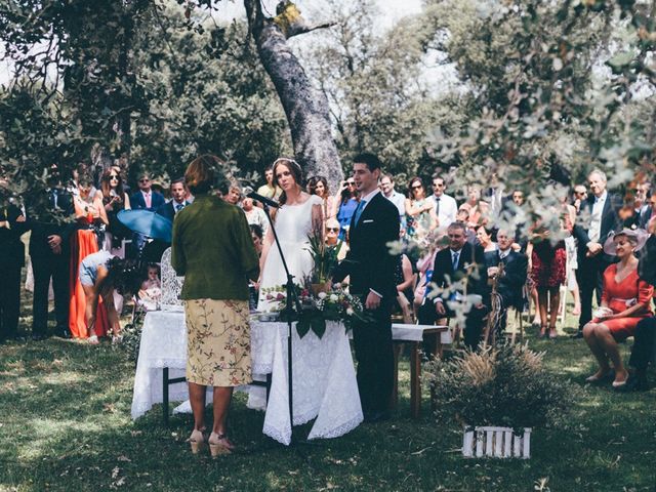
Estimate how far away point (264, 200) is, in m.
5.59
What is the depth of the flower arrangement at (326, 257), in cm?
681.2
